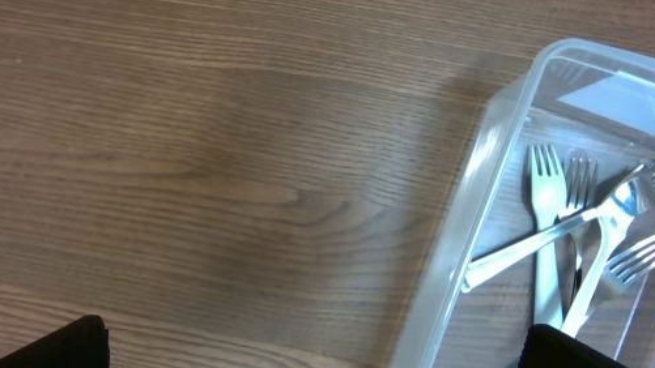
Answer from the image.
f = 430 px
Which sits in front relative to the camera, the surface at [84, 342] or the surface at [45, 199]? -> the surface at [84, 342]
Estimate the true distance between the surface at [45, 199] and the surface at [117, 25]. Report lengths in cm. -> 15.0 cm
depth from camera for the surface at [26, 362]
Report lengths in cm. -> 6.9 cm
